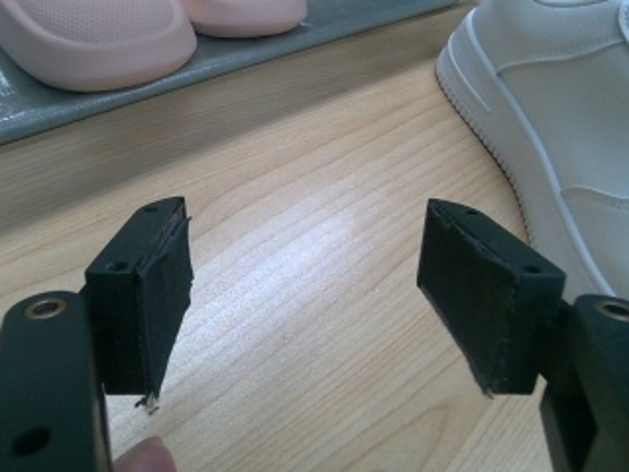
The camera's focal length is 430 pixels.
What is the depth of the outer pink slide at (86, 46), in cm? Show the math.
Actual size ≈ 8.8 cm
Endpoints: (2, 46), (195, 46)
Size in the image = 195 - 2 = 193 px
Depth = focal length × actual size / size in the image = 430 × 8.8 / 193 = 19.6 cm
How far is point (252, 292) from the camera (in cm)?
17.7
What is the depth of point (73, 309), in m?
0.07
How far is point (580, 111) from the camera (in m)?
0.20
